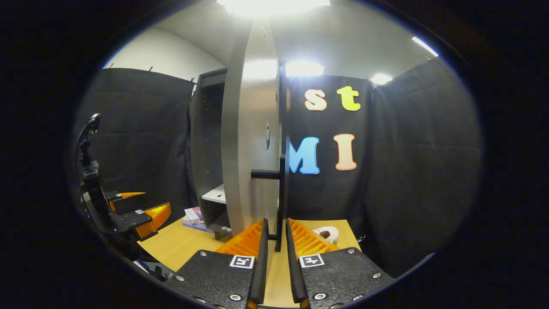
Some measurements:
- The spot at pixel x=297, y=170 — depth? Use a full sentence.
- Along the camera's viewing axis, the spot at pixel x=297, y=170 is 0.968 meters out.
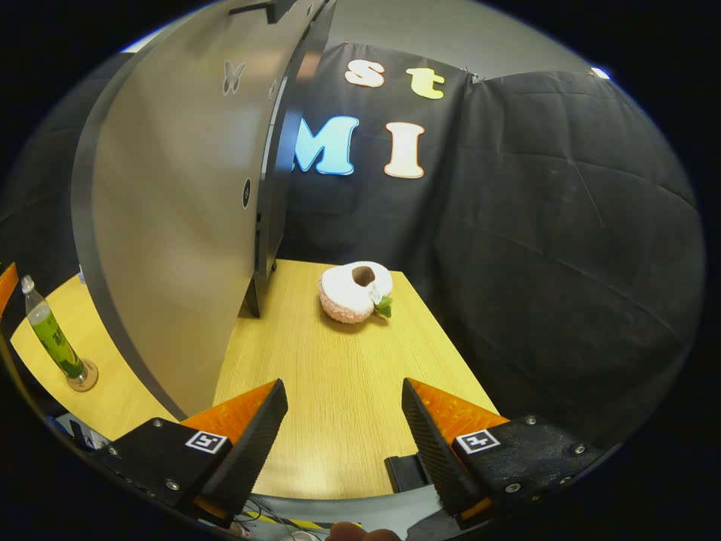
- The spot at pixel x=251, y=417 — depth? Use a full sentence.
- Along the camera's viewing axis, the spot at pixel x=251, y=417 is 0.087 meters out.
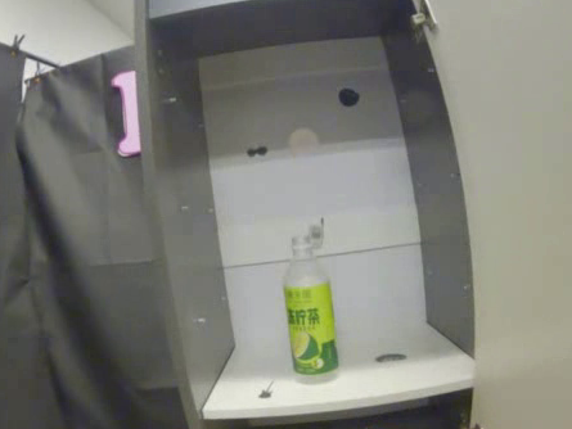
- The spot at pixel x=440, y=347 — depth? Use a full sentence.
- Along the camera's viewing axis, the spot at pixel x=440, y=347 is 0.622 meters out.
